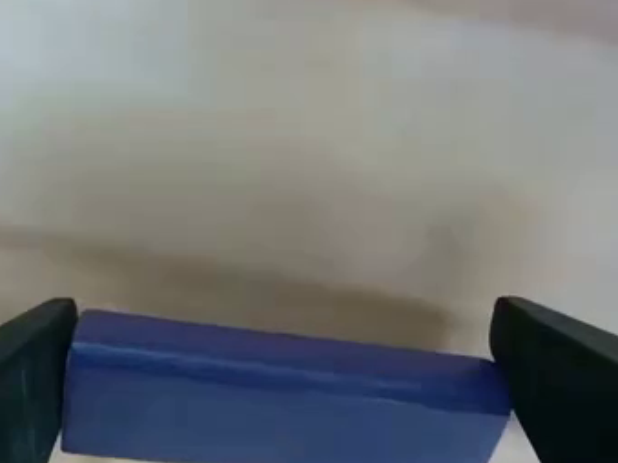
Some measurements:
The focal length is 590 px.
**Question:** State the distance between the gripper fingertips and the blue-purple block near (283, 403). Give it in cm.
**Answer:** roughly 1.6 centimetres

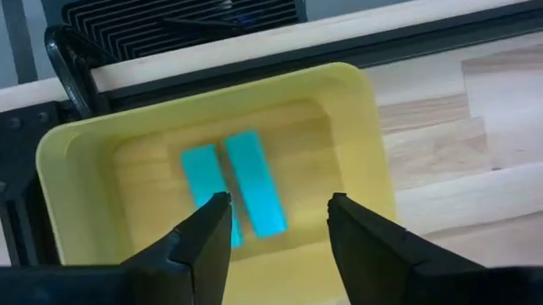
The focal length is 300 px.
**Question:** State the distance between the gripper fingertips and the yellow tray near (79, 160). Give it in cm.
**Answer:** roughly 14.8 centimetres

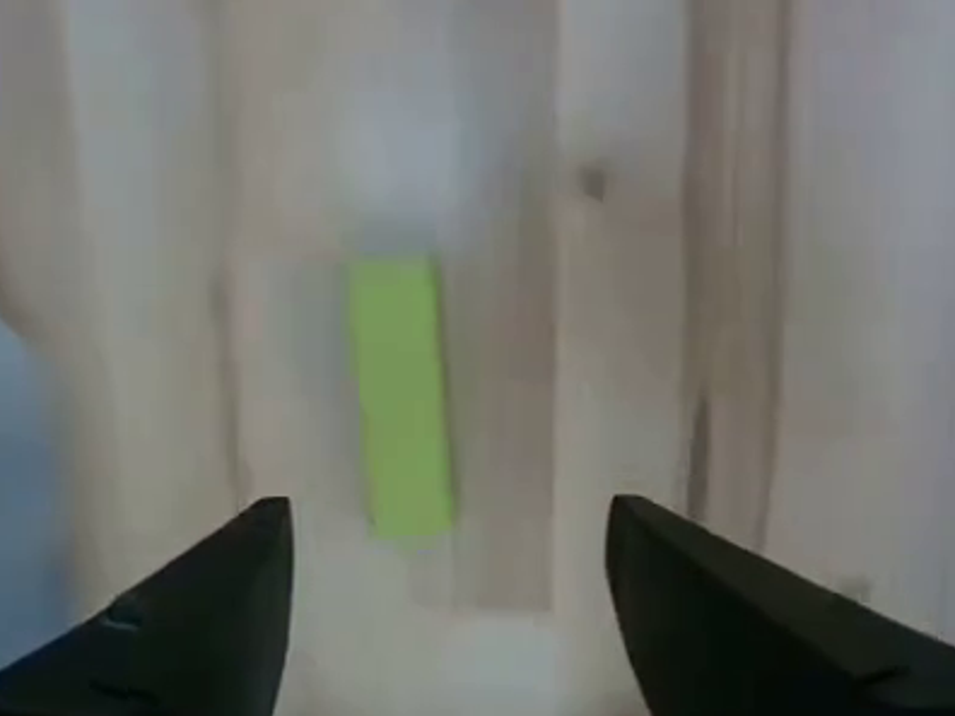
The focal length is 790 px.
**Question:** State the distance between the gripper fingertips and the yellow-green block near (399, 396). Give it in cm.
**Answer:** roughly 11.0 centimetres

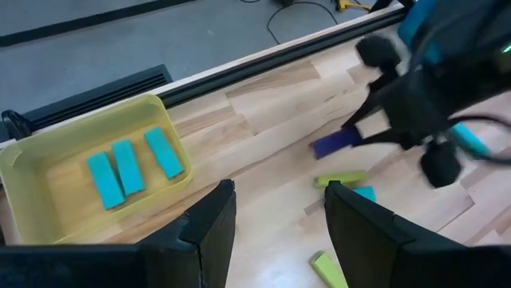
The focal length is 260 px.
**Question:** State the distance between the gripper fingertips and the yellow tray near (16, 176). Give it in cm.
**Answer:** roughly 34.2 centimetres

